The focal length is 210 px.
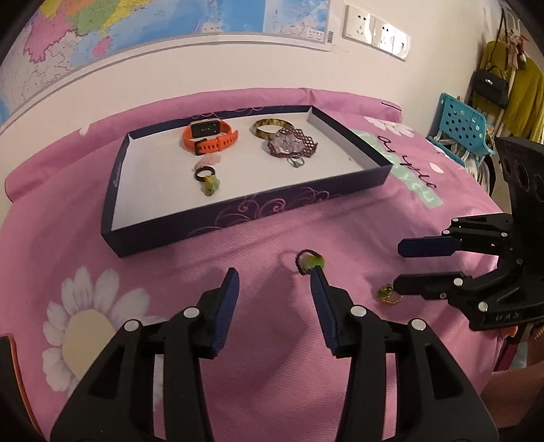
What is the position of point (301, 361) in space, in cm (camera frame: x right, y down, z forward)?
(1.6, 8.6, 10.5)

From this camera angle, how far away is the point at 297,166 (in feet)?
0.763

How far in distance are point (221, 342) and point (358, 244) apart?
0.139m

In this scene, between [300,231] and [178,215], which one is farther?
[300,231]

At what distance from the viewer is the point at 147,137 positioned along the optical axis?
0.234 meters

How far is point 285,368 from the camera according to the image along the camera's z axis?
101mm

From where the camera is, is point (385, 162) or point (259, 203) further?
point (385, 162)

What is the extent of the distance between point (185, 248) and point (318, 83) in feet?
1.361

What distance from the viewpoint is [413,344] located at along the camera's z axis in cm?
5.1

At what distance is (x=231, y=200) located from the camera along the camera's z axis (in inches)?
5.78

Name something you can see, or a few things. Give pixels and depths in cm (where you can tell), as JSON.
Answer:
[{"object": "thin ring", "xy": [294, 162]}, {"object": "map", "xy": [135, 27]}, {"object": "pink cloth", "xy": [272, 340], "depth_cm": 11.3}, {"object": "orange watch", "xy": [209, 134]}, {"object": "gold-and-dark bangle", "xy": [272, 127]}, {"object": "green stone", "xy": [207, 180], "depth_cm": 18.1}]

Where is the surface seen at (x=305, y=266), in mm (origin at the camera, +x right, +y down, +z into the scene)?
(23, 34, 146)

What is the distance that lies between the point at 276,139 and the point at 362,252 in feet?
0.526

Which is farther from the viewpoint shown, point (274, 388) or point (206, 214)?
point (206, 214)

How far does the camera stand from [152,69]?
0.230m

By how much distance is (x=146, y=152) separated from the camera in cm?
22.9

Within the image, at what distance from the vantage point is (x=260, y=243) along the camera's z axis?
0.162 meters

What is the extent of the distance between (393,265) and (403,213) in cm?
7.6
